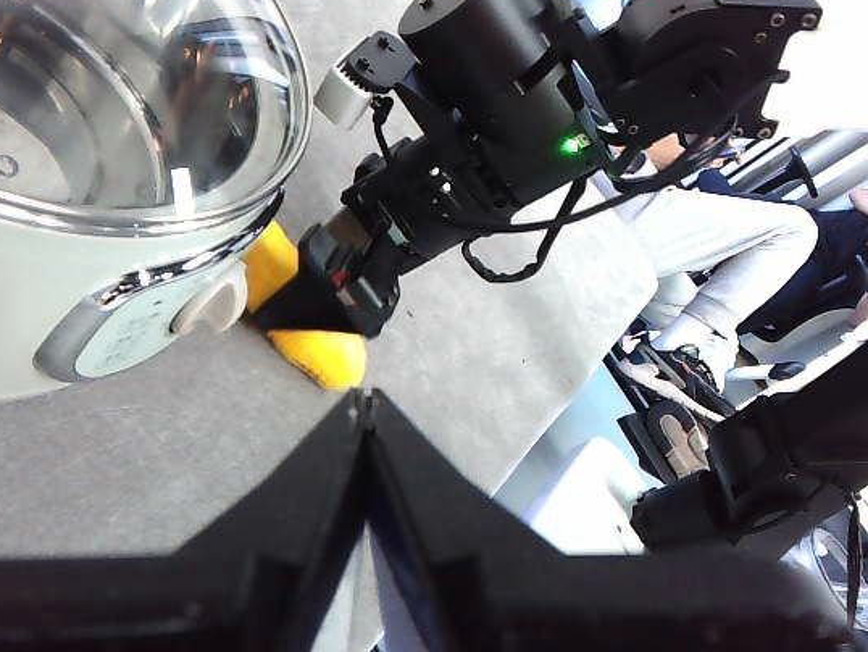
> How far forward is the lid at <26, 79>, measured from the fingertips along where the gripper points?
Options: 555 millimetres | 262 millimetres
262 millimetres
> Tell me the horizontal and vertical moves to align the end effector with the lid at <26, 79>.
Options: 168 millimetres to the left; 30 millimetres up | 168 millimetres to the right; 30 millimetres up | 168 millimetres to the right; 30 millimetres down | 168 millimetres to the left; 30 millimetres down
168 millimetres to the left; 30 millimetres up
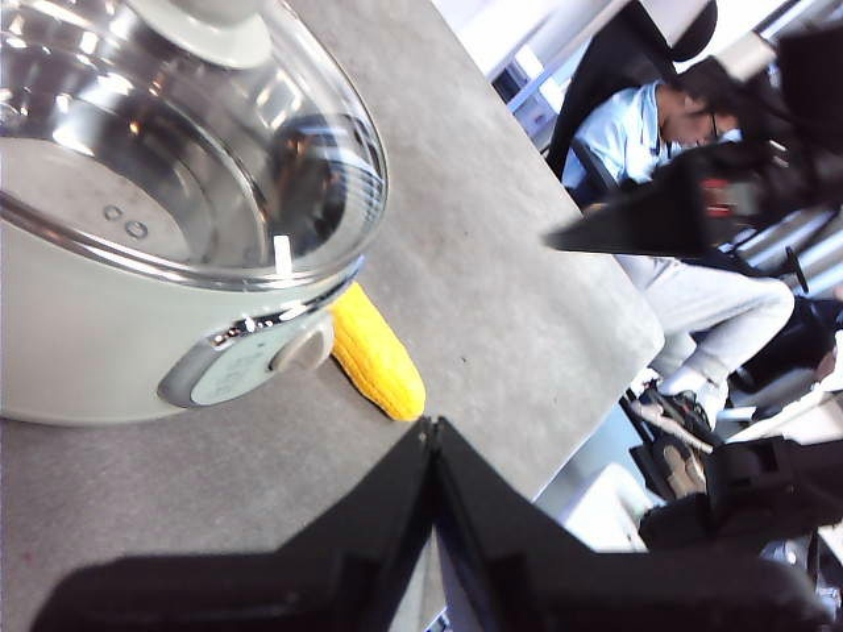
> How far forward is the lid at <182, 158>, measured from the fingertips along where the gripper points?
Options: 270 millimetres | 145 millimetres
270 millimetres
> Tell me the horizontal and vertical moves to align the end effector with the lid at <182, 158>.
Options: 155 millimetres to the left; 33 millimetres down | 155 millimetres to the right; 33 millimetres down | 155 millimetres to the left; 33 millimetres up | 155 millimetres to the right; 33 millimetres up
155 millimetres to the left; 33 millimetres up
